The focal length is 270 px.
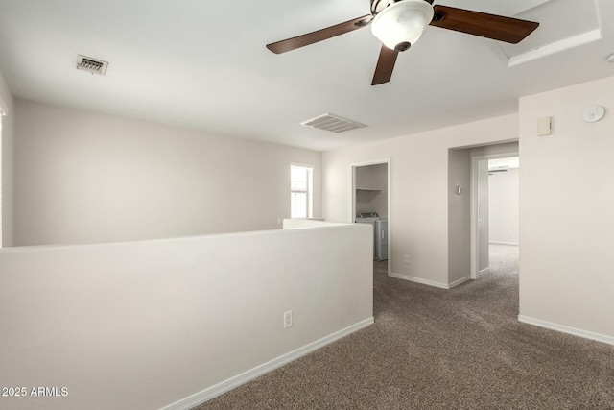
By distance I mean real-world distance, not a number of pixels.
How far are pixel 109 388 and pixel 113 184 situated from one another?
2768 mm

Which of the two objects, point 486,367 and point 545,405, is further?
point 486,367

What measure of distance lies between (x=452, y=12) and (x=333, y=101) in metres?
1.88

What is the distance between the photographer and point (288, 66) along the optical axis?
7.53ft

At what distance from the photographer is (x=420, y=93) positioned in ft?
9.39

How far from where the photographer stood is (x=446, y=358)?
2.28m

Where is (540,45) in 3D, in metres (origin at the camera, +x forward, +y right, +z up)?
(2.12, 1.81, 1.24)

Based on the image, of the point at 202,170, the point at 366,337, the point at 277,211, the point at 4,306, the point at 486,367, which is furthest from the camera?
the point at 277,211

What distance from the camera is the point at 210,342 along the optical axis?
6.05 feet

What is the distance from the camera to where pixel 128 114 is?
3516mm

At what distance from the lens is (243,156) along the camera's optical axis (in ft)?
15.7

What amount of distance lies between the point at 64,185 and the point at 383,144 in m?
4.64

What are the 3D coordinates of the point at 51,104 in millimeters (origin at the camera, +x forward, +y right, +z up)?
(3121, -2919, 1150)

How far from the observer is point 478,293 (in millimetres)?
3934

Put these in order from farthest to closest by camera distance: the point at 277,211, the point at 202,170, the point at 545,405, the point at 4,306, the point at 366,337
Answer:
1. the point at 277,211
2. the point at 202,170
3. the point at 366,337
4. the point at 545,405
5. the point at 4,306

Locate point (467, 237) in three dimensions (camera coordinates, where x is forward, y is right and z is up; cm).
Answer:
(460, 270, -55)

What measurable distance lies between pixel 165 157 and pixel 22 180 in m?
1.49

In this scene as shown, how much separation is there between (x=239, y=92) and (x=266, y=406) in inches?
107

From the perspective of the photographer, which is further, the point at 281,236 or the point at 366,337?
the point at 366,337

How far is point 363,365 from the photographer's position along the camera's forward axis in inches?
86.5

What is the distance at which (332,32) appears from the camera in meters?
1.39

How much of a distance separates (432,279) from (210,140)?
4171 millimetres

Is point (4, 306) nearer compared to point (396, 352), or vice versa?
point (4, 306)
